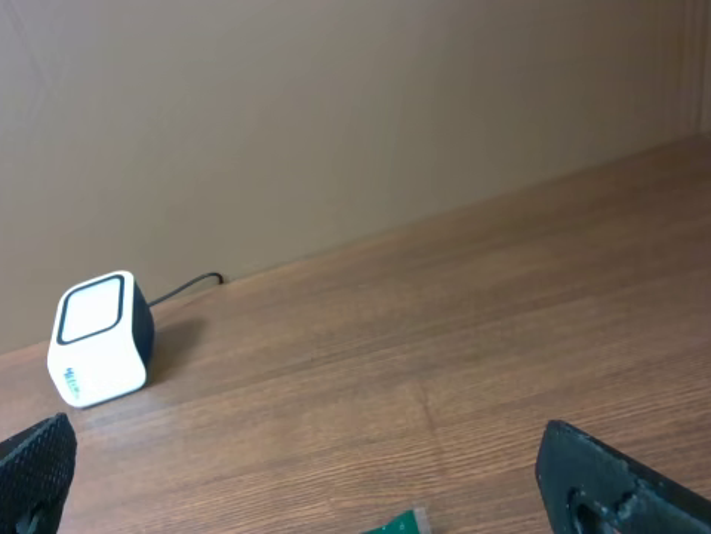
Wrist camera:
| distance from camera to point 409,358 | 40 centimeters |
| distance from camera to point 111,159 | 54 centimeters |
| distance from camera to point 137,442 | 39 centimeters |
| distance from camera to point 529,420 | 32 centimeters |
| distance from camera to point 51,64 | 49 centimeters |
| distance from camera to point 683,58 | 59 centimeters |
